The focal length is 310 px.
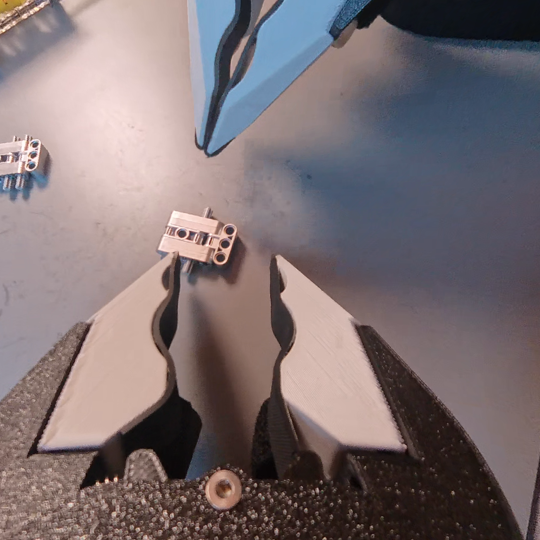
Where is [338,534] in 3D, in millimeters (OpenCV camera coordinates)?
(10, 40, 46)

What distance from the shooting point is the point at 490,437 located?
5.41 inches

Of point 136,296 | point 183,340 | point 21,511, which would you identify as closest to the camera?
point 21,511

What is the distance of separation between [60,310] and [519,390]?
0.713 ft

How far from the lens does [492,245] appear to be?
0.173 metres

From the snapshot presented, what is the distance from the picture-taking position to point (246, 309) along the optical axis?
0.506 ft

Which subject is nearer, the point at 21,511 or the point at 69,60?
the point at 21,511

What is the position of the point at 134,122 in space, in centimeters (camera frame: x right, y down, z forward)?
(-8.9, -9.4, 19.8)

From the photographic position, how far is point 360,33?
23.1 centimetres

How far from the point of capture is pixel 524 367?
0.150 metres

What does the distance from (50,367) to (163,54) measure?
0.232 m

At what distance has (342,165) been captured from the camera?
0.623 feet

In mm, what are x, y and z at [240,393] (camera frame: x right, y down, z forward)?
(-14, 57, 139)

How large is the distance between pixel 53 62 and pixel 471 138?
27.9 centimetres

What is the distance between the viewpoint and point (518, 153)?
195 millimetres

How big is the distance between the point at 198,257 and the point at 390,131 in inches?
5.33

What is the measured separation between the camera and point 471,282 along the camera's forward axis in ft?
0.541

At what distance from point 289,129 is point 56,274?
0.159 metres

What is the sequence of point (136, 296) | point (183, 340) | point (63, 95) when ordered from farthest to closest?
point (63, 95) > point (183, 340) > point (136, 296)

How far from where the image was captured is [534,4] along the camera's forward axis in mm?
217

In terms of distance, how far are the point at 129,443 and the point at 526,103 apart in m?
0.264

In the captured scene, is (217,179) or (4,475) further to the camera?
(217,179)

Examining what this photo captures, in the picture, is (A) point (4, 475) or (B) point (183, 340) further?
(B) point (183, 340)
